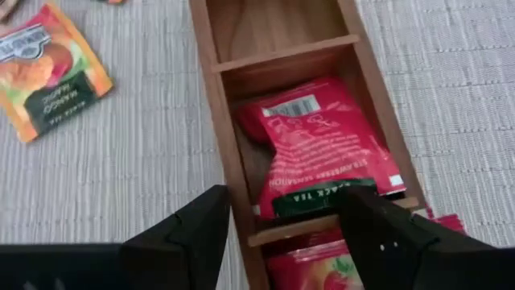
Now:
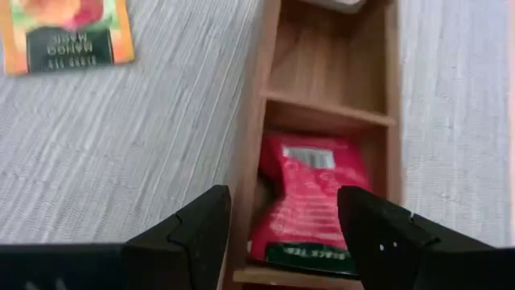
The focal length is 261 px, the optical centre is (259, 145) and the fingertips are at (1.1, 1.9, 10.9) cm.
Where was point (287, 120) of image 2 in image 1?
[258, 82]
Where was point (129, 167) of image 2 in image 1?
[147, 180]
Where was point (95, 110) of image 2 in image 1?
[102, 143]
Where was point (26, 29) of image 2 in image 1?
[22, 101]
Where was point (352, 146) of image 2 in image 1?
[333, 79]
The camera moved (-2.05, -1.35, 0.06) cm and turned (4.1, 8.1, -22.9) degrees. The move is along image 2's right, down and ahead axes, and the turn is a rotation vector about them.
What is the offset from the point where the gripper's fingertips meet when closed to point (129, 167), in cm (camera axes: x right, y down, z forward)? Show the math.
In image 1: (147, 180)
Lens distortion: small
Without the rotation = (147, 180) rotated by (-4.1, -8.1, 22.9) degrees = (91, 144)
Parallax in x = 91 − 129 = -38 px
Pixels from centre = 91 − 259 = -168 px
Depth = (focal length × move right − pixels from centre × move ahead) / parallax = (261 × (-2.05) − (-168) × 0.06) / (-38) = (-535.05 − (-10.08)) / (-38) = -524.97 / (-38) = 13.8 cm
Right of the camera = (x − centre x) × depth / focal length = (129 − 259) × 13.8 / 261 = -6.9 cm
Down from the camera = (y − centre y) × depth / focal length = (167 − 145) × 13.8 / 261 = 1.2 cm
Offset = (right, down, depth) − fingertips = (-6.9, 1.2, 13.8) − (1.1, 1.9, 10.9) = (-8.0, -0.7, 2.9) cm
Would closing now pinch that exact spot? no
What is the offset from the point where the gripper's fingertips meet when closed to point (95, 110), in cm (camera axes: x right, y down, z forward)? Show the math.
In image 1: (102, 143)
Lens distortion: small
Without the rotation = (102, 143) rotated by (-4.1, -8.1, 22.9) degrees = (60, 87)
Parallax in x = 60 − 95 = -35 px
Pixels from centre = 60 − 259 = -199 px
Depth = (focal length × move right − pixels from centre × move ahead) / parallax = (261 × (-2.05) − (-199) × 0.06) / (-35) = (-535.05 − (-11.94)) / (-35) = -523.11 / (-35) = 14.9 cm
Right of the camera = (x − centre x) × depth / focal length = (95 − 259) × 14.9 / 261 = -9.4 cm
Down from the camera = (y − centre y) × depth / focal length = (110 − 145) × 14.9 / 261 = -2.0 cm
Offset = (right, down, depth) − fingertips = (-9.4, -2.0, 14.9) − (1.1, 1.9, 10.9) = (-10.5, -3.9, 4.0) cm
Would closing now pinch that exact spot? no
